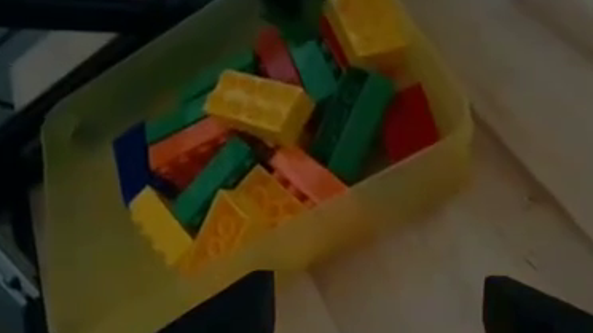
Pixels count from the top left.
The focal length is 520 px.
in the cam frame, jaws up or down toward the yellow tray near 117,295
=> Down.
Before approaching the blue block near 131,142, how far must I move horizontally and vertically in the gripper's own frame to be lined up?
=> Left by 16 centimetres and down by 4 centimetres.
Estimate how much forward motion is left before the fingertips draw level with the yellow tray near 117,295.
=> Around 19 centimetres.
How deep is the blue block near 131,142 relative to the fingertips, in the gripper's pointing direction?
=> Around 27 centimetres.
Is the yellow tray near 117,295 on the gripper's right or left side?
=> Left.
